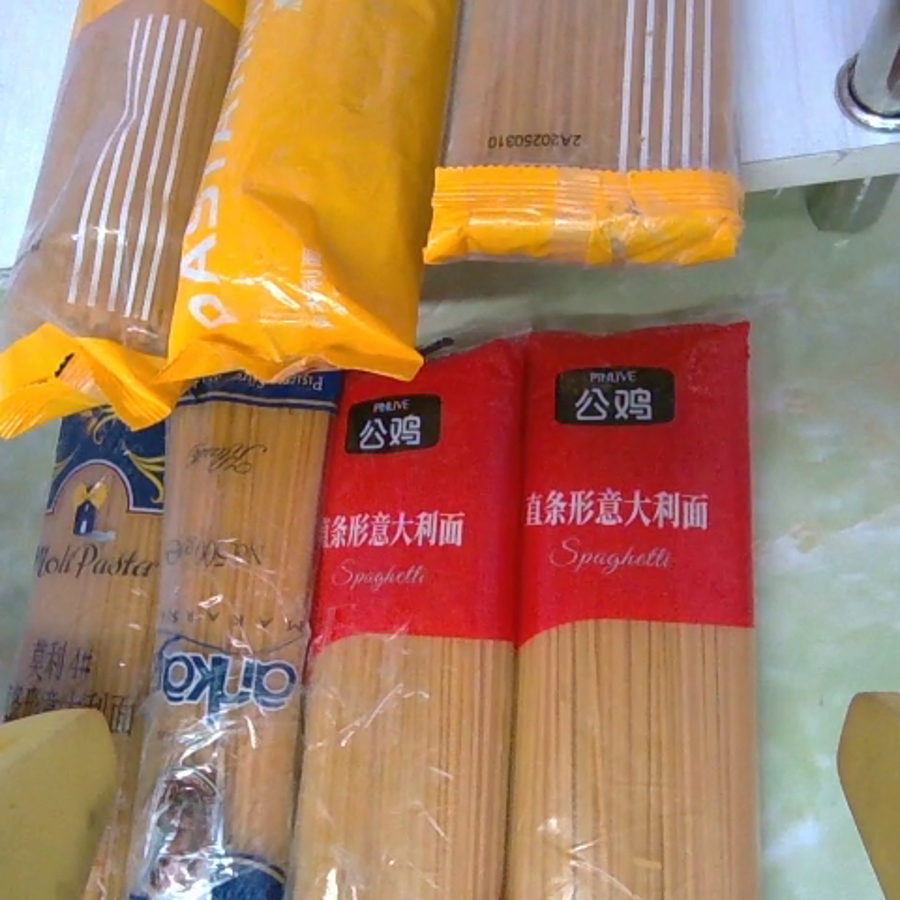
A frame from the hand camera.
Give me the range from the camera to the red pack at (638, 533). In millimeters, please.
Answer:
234
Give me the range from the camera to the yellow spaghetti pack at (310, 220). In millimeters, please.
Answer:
205
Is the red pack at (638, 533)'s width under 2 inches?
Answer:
no
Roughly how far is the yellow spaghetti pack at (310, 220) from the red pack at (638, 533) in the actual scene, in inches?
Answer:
5
